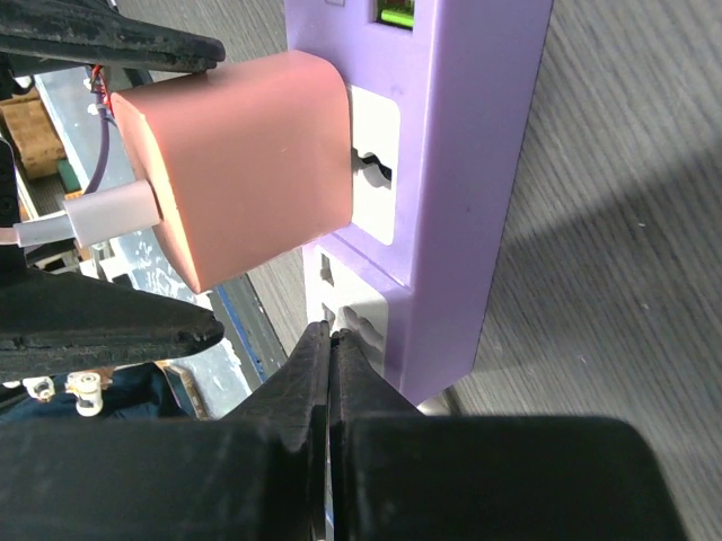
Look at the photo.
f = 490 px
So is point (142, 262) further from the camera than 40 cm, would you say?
yep
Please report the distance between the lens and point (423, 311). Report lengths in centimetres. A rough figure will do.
12
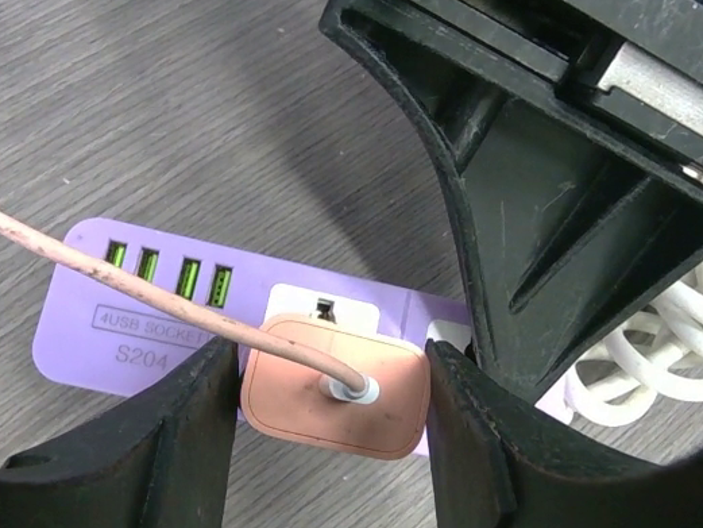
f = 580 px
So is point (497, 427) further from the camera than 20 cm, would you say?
nope
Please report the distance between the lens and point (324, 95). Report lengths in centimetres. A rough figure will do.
22
